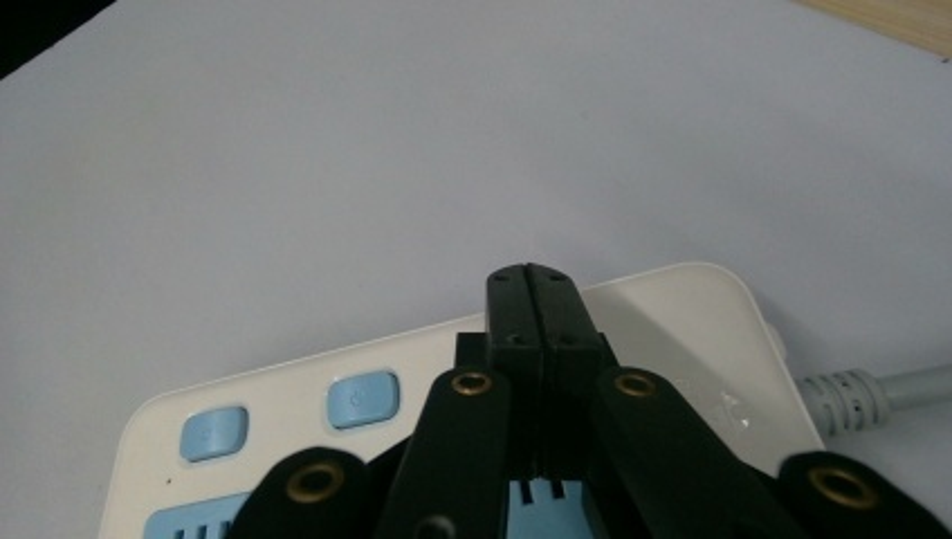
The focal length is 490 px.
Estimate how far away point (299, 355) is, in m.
0.16
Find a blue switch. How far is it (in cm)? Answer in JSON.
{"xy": [362, 400], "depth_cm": 11.6}
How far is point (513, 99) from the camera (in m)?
0.19
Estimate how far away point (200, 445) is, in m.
0.12
